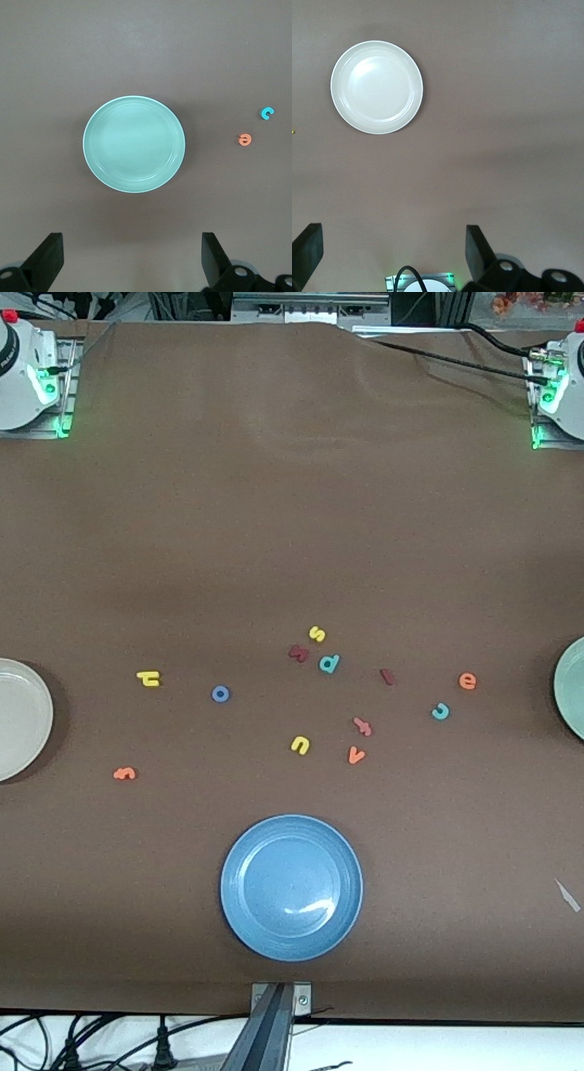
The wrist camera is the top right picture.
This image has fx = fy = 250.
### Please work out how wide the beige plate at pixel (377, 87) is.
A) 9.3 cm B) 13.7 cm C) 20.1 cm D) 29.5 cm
C

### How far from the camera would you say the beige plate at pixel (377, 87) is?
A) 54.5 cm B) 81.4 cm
A

